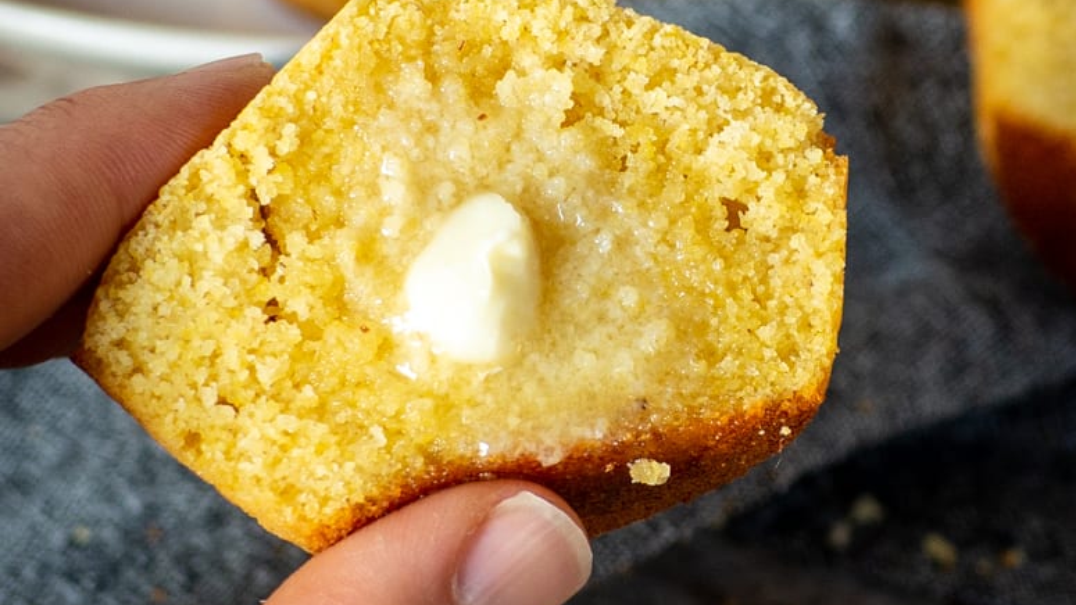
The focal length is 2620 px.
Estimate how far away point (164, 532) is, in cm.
30.1
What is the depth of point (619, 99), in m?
0.23
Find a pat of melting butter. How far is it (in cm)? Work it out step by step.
Position in the image: (474, 283)
Endpoints: (414, 376), (507, 200)
Apparent size = √((507 - 414)² + (376 - 200)²) = 199 px
Real size ≈ 1.7 cm
Depth = focal length · real size / apparent size = 2620 · 1.7 / 199 = 22.4 cm
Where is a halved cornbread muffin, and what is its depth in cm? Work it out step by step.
Position in the image: (486, 267)
Endpoints: (86, 333), (840, 207)
Apparent size = √((840 - 86)² + (333 - 207)²) = 764 px
Real size ≈ 6.7 cm
Depth = focal length · real size / apparent size = 2620 · 6.7 / 764 = 23.0 cm
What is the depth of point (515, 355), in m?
0.23
